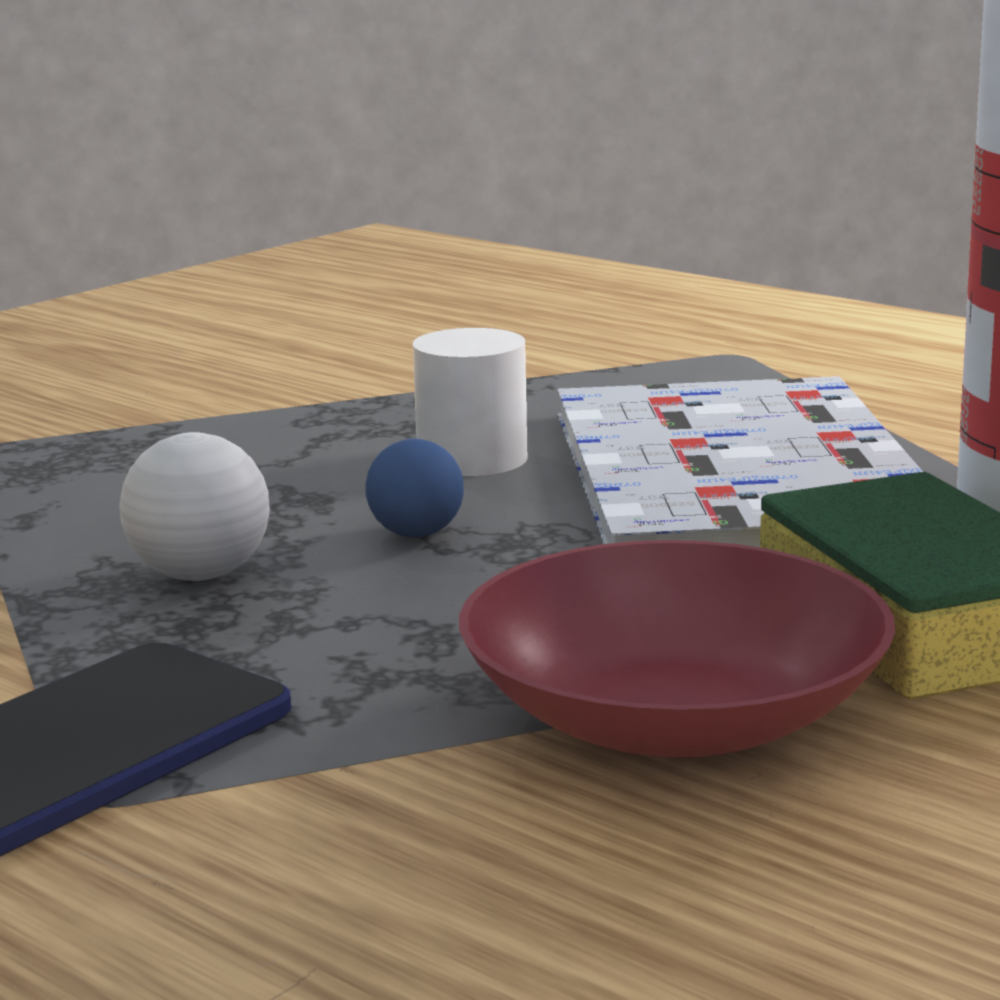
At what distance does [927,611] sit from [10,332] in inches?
26.22

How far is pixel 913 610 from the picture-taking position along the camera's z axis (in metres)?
0.637

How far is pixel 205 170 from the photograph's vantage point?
365.9 cm

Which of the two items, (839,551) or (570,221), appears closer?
(839,551)

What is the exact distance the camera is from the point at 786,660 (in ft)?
2.170

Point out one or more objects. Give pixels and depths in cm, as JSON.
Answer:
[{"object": "ball", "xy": [414, 488], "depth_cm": 78.1}, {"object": "book", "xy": [717, 452], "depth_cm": 85.6}]

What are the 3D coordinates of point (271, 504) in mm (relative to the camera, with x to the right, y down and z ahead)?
(-98, 2, 847)

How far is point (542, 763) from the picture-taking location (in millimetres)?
613

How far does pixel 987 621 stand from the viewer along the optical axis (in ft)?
2.125

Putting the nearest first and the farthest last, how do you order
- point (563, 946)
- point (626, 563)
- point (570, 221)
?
point (563, 946) < point (626, 563) < point (570, 221)

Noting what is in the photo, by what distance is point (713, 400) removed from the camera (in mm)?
930

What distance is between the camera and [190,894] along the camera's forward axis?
1.785ft

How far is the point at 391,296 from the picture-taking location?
1202mm

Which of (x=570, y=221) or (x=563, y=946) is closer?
(x=563, y=946)

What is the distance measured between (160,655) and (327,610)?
0.254ft

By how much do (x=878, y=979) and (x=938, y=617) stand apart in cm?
17.2

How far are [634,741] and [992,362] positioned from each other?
0.815 ft

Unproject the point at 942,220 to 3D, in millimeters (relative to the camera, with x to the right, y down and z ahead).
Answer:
(887, -560, 3976)
